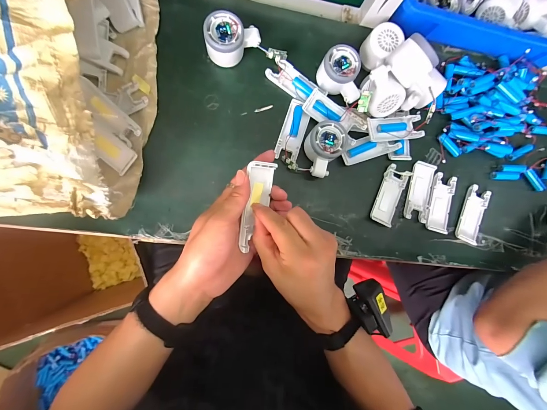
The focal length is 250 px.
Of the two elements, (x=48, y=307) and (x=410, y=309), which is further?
(x=48, y=307)

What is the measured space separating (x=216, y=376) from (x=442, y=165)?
50.0 centimetres

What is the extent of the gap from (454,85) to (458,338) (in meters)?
0.56

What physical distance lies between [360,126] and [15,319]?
4.363ft

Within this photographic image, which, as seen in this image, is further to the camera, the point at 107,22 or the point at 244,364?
the point at 107,22

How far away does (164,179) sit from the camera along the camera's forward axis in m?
0.40

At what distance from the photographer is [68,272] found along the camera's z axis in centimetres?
105.9

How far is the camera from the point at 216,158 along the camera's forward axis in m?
0.41

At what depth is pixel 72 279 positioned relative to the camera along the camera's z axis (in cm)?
107.0

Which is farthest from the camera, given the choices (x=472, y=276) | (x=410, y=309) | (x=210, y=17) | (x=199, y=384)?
(x=410, y=309)

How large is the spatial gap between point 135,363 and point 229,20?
460 mm

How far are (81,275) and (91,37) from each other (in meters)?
1.08

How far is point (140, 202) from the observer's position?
1.276 ft

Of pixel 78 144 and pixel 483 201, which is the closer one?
pixel 78 144

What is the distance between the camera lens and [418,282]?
0.69 metres

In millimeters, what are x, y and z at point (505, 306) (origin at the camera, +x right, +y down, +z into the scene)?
(376, 164, 411)

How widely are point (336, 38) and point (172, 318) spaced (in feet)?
1.66

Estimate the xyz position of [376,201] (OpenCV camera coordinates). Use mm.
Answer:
(180, -6, 442)

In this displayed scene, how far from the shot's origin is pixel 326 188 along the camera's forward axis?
43.8cm

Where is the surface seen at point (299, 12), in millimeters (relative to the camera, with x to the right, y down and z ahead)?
(46, -339, 447)

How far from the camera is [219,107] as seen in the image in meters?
0.41

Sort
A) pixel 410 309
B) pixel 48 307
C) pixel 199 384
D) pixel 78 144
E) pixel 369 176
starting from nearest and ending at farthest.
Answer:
1. pixel 78 144
2. pixel 199 384
3. pixel 369 176
4. pixel 410 309
5. pixel 48 307

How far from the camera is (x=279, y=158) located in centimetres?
41.8
